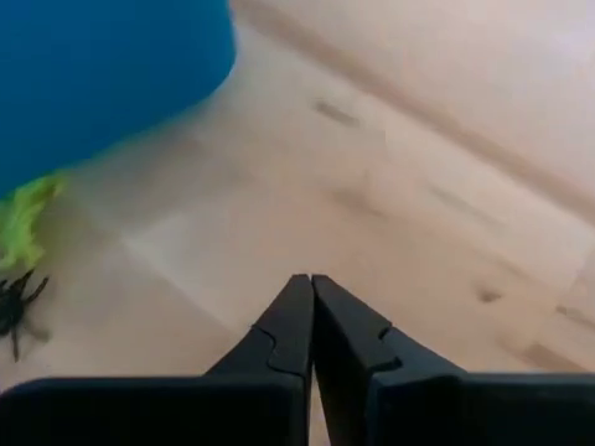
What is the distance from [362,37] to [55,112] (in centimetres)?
9.9

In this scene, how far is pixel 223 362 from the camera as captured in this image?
0.062 meters

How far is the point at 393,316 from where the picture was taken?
121 mm

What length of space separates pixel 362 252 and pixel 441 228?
0.081ft

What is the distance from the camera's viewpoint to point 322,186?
5.07 inches

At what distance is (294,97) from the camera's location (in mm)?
134

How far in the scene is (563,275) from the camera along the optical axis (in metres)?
0.118

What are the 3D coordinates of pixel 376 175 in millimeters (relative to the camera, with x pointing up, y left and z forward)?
(15, -24, 128)

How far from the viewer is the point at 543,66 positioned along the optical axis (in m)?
0.128

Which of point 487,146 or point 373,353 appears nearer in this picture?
point 373,353

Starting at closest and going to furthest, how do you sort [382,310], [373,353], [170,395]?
1. [170,395]
2. [373,353]
3. [382,310]

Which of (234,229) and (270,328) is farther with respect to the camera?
(234,229)

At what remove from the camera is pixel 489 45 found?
0.428ft

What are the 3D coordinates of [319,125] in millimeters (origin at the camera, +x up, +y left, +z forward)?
(32, -7, 132)

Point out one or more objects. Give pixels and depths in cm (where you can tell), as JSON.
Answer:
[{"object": "lime green trinket", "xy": [4, 229], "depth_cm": 13.4}, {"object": "teal tray", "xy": [34, 88]}]

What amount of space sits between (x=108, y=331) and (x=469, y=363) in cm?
11.1

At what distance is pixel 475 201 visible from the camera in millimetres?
123
